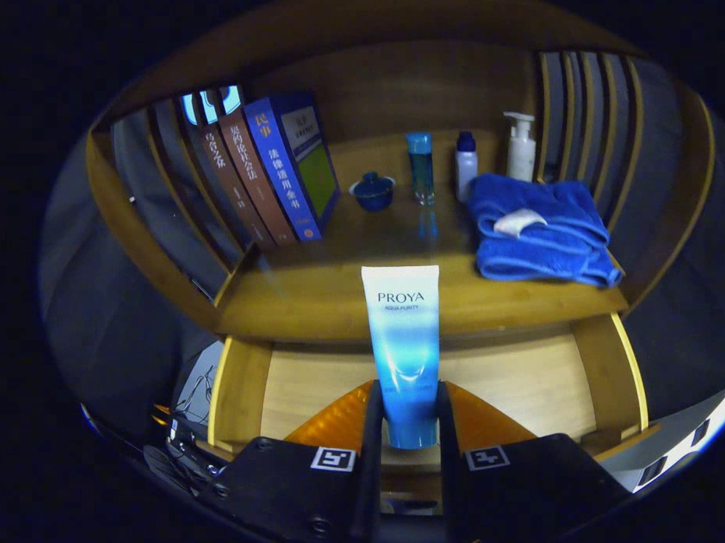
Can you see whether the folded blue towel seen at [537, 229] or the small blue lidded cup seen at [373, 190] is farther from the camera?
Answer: The small blue lidded cup.
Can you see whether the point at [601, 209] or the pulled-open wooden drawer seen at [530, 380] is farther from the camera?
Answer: The pulled-open wooden drawer seen at [530, 380].
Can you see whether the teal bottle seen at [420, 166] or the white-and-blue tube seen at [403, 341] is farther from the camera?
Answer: The teal bottle.
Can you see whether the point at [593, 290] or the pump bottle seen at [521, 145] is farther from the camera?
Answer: The pump bottle seen at [521, 145].
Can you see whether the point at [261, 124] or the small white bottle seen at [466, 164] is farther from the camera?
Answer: The small white bottle seen at [466, 164].
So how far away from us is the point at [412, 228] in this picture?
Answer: 36.7 cm.
